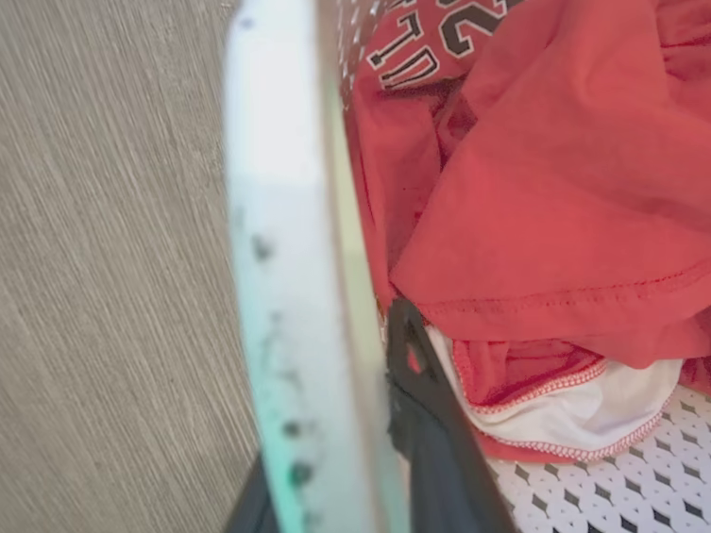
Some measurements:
Input: Depth to point (145,301), please. Give it in centimetres. A rough figure will do. Don't use digits.
Output: twenty-six centimetres
Input: Depth to point (185,485), please. Give it in centimetres. A rough figure will do. Don't use digits.
Output: thirty-one centimetres
Input: Depth to point (9,278), please. Give it in centimetres. A rough figure will do. Don't use digits.
Output: twenty-five centimetres
